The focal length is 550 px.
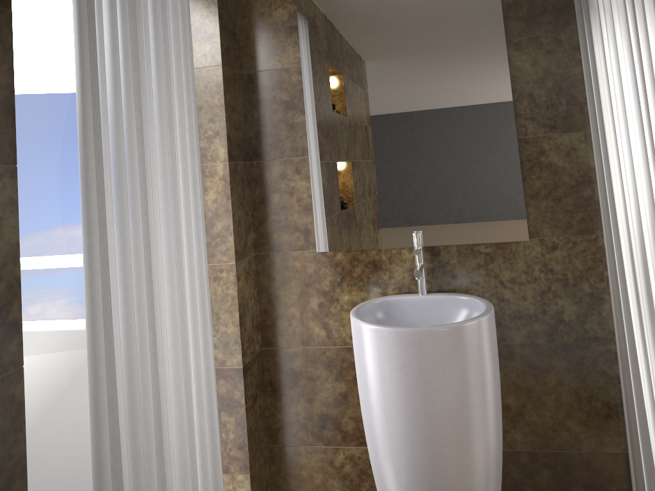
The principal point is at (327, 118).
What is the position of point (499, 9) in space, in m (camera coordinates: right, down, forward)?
(0.63, -0.40, 2.01)

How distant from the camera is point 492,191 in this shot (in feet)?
6.47

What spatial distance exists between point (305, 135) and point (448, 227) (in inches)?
25.0

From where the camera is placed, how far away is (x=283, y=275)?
2122mm

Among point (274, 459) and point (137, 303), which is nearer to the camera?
point (137, 303)

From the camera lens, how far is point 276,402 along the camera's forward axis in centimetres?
209

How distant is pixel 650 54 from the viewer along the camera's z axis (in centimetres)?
187

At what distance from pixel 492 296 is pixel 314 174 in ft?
2.54

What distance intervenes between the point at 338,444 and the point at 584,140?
1.41 meters

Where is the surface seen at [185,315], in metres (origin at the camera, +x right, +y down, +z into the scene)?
(-0.38, 0.53, 1.47)

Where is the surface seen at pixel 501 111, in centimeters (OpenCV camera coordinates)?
(62, -2, 199)

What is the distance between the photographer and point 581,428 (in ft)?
6.12

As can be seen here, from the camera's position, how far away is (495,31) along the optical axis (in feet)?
6.60

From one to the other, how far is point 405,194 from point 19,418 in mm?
1375

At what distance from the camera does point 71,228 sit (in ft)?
6.55

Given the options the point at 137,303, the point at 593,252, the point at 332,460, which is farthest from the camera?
the point at 332,460

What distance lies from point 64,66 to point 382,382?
5.10 feet

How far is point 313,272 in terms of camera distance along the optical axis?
210 centimetres

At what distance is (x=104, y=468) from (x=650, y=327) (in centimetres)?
165

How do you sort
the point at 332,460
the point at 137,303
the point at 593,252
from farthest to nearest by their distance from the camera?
the point at 332,460
the point at 593,252
the point at 137,303

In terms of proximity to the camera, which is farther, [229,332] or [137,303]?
[229,332]

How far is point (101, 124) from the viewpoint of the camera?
1.22 meters

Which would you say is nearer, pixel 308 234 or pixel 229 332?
pixel 229 332
